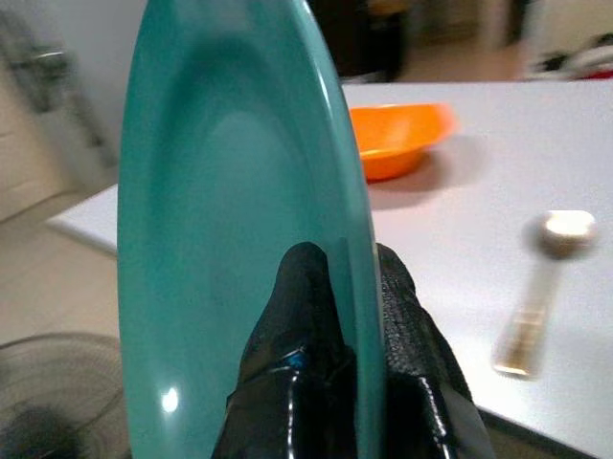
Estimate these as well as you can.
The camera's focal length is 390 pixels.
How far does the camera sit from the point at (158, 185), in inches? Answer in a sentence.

The distance from the camera to the point at (158, 185) is 7 inches.

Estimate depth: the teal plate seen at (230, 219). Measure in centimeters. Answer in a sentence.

The distance from the camera to the teal plate seen at (230, 219) is 14 centimeters.

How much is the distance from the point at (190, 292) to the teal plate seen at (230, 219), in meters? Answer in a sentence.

The Euclidean distance from the point at (190, 292) to the teal plate seen at (230, 219) measures 0.05 meters.

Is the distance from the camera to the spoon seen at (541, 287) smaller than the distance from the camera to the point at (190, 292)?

No

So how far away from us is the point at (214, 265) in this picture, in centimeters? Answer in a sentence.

The camera sees the point at (214, 265) at a depth of 16 centimeters.

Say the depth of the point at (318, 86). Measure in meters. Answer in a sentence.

The point at (318, 86) appears at a camera distance of 0.06 meters.

